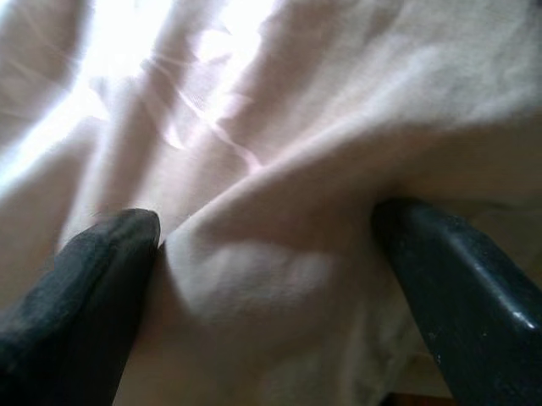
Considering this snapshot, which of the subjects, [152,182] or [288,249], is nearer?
[288,249]

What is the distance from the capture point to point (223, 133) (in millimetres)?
108

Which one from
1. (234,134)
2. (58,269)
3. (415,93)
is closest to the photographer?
(58,269)

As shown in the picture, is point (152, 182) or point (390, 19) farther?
point (152, 182)

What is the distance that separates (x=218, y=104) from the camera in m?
0.116

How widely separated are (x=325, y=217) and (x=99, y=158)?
0.083m

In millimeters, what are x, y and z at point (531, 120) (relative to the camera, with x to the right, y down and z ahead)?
(63, -19, 83)

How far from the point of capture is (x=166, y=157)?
0.119 meters

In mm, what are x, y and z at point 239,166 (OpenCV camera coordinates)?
(-10, -10, 106)

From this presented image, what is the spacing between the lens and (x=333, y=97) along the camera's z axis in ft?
0.323

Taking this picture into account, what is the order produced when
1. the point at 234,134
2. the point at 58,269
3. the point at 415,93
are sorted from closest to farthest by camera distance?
the point at 58,269 → the point at 415,93 → the point at 234,134

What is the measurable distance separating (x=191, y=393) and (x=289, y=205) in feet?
0.191

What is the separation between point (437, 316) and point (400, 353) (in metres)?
0.028

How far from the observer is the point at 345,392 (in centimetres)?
9.7

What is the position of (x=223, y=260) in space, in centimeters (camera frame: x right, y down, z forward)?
(-1.2, 1.6, 8.8)

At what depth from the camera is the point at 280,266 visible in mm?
90

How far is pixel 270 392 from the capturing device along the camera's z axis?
9.6 cm

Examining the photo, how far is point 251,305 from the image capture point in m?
0.086

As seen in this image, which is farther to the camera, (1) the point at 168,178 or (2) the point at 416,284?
(1) the point at 168,178

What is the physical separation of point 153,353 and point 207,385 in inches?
0.69

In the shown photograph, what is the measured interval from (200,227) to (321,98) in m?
0.051

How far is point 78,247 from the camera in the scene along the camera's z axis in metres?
0.070

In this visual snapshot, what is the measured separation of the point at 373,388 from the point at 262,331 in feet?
0.124
